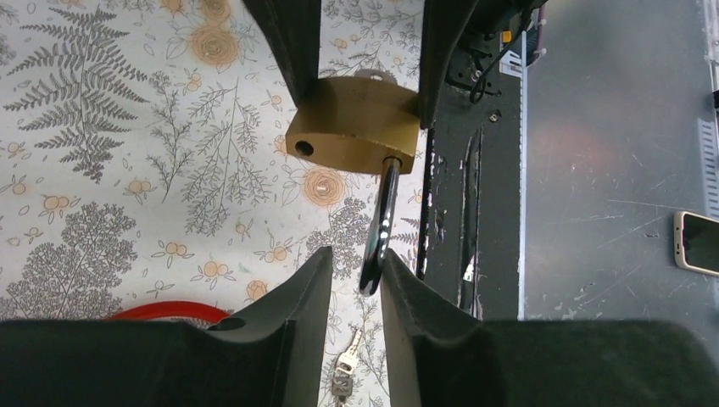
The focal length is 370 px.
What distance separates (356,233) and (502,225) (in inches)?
6.86

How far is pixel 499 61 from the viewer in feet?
1.491

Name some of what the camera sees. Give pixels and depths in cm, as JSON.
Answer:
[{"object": "key", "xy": [346, 363], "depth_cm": 33.5}]

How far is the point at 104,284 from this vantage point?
29.0cm

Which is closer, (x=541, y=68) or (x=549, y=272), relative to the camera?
(x=549, y=272)

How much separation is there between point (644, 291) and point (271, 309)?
21.97 inches

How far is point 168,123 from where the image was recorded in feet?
1.068

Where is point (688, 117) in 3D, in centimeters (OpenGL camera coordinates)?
(51.1, 14.1, -56.5)

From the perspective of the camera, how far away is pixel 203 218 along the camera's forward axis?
32.2 centimetres

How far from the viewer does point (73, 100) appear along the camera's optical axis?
0.305 m

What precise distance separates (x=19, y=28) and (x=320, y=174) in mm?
277

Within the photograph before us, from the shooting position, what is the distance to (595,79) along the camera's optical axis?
51.2 centimetres

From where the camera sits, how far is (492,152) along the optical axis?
43.0 centimetres

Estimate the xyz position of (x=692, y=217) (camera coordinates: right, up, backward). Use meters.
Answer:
(0.467, -0.014, -0.508)

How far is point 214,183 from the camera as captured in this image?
33.0 cm

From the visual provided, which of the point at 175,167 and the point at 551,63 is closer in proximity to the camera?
the point at 175,167

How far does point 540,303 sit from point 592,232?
12.5 cm

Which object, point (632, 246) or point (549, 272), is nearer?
point (549, 272)
